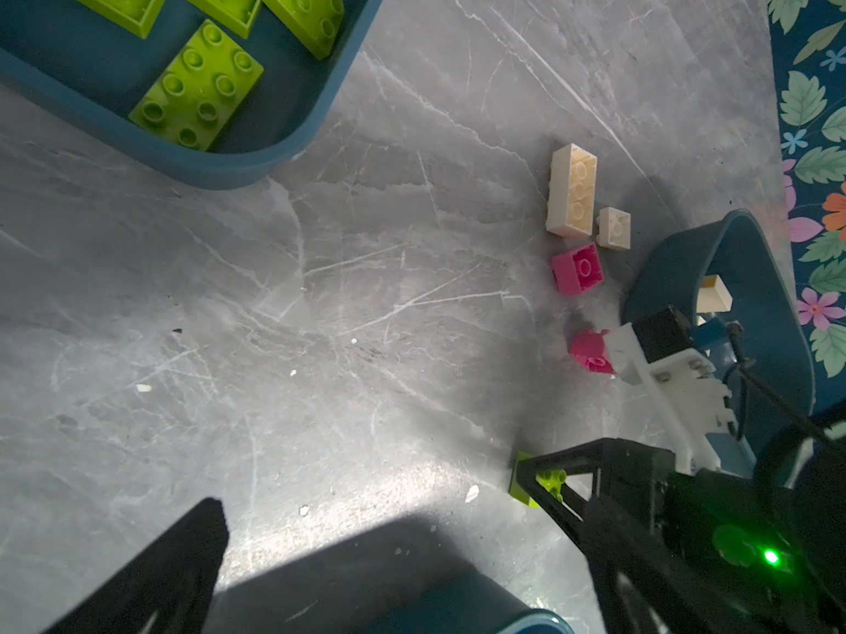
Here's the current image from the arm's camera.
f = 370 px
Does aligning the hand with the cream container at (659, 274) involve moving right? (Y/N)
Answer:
Y
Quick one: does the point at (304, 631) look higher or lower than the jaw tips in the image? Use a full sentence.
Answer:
The point at (304, 631) is lower in the image.
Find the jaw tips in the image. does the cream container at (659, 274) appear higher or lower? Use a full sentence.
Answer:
The cream container at (659, 274) is higher in the image.
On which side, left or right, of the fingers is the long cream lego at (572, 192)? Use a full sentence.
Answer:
Compared with the jaws, the long cream lego at (572, 192) is off to the right.
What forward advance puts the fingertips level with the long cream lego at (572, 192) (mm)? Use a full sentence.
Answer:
Moving straight along its axis, the tool tip reaches the level of the long cream lego at (572, 192) after 237 mm.
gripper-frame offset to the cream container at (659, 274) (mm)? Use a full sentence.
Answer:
The fingertips will meet the cream container at (659, 274) after a gripper-frame move of 235 mm right, 37 mm down and 252 mm forward.
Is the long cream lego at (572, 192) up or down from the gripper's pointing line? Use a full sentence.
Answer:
In the end effector's frame, pointing straight at the long cream lego at (572, 192) requires the gripper to move up.
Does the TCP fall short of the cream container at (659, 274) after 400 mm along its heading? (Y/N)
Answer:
N
